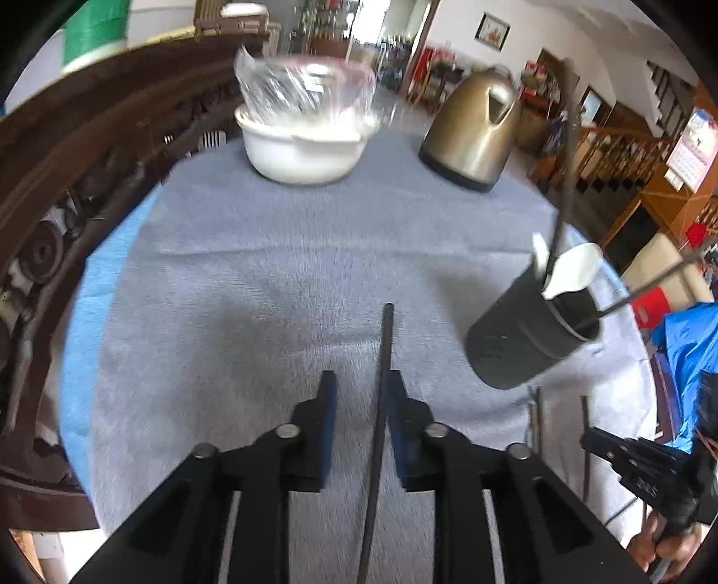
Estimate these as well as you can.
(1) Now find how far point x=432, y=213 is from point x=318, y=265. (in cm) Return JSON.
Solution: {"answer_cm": 18.6}
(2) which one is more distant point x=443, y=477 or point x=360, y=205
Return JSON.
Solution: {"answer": "point x=360, y=205"}
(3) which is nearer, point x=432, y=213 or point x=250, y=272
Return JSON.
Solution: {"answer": "point x=250, y=272"}
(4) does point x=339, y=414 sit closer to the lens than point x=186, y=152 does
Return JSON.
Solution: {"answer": true}
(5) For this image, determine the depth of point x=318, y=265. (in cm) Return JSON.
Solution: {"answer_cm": 24.7}
